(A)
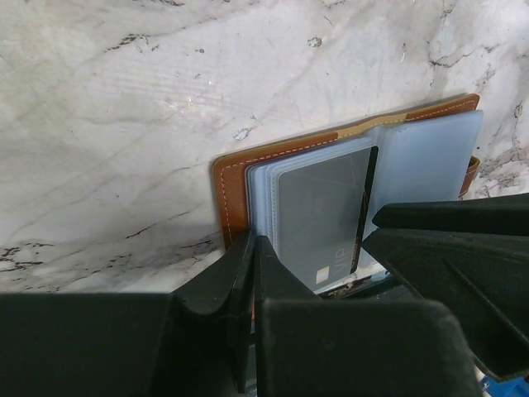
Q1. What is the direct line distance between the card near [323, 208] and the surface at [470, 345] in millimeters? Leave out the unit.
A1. 89

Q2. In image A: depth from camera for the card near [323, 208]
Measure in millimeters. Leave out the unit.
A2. 159

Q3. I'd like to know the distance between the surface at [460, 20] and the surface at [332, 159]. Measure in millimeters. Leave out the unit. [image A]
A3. 92

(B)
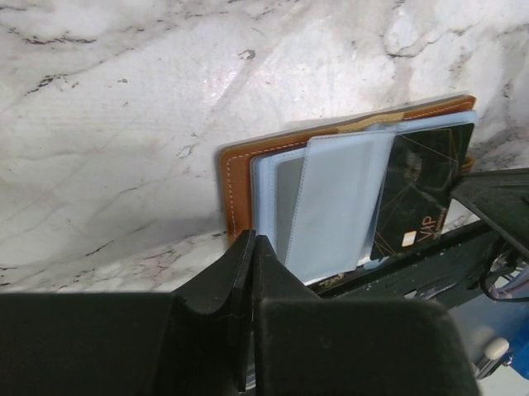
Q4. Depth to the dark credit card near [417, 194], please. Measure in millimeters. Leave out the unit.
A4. 193

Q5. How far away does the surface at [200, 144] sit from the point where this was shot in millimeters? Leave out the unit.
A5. 130

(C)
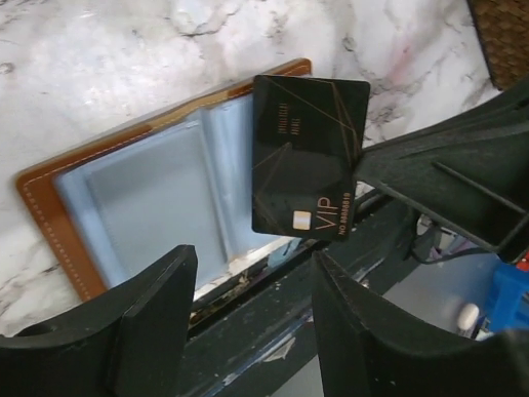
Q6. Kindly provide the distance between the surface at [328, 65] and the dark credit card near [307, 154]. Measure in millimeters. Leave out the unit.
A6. 77

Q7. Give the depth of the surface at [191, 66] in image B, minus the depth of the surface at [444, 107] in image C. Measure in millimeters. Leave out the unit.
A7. -257

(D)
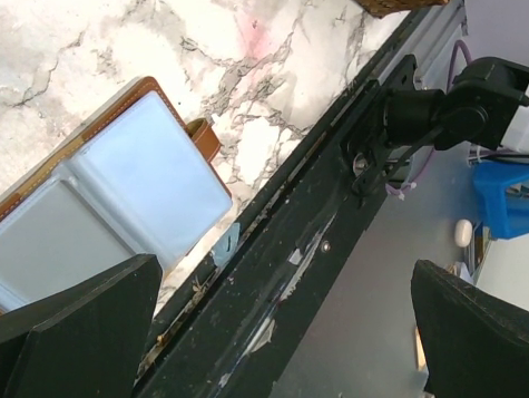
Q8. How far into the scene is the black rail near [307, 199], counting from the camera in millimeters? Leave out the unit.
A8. 411

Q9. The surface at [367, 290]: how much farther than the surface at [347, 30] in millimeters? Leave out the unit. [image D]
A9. 80

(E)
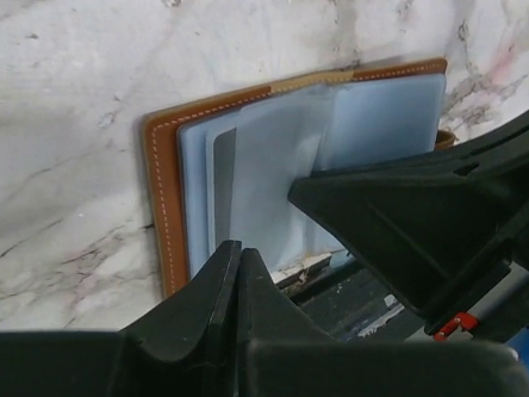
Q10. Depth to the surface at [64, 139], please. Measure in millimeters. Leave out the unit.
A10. 148

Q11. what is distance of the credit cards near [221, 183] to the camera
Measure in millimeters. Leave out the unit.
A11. 183

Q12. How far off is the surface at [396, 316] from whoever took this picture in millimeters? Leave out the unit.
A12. 384

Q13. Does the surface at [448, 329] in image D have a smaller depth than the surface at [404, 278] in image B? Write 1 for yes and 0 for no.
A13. 1

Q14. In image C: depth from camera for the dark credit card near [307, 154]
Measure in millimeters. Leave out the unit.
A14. 198

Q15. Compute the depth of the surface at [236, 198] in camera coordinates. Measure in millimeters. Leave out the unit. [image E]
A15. 193

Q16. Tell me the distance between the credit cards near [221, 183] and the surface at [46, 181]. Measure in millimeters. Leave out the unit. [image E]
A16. 63

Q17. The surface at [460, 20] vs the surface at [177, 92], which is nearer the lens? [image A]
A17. surface at [177, 92]

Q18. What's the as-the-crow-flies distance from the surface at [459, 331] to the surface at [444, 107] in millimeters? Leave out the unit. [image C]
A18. 534

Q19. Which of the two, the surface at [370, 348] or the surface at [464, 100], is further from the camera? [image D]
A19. surface at [370, 348]

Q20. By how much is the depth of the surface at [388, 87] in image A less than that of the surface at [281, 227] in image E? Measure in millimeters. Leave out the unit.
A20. 74

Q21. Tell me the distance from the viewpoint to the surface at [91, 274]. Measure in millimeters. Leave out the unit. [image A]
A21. 125

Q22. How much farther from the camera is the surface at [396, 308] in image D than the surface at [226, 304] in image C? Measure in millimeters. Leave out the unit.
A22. 309

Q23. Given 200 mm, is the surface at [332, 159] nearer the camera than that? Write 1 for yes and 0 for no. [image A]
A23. 1

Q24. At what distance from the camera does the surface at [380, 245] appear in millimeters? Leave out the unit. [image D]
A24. 531

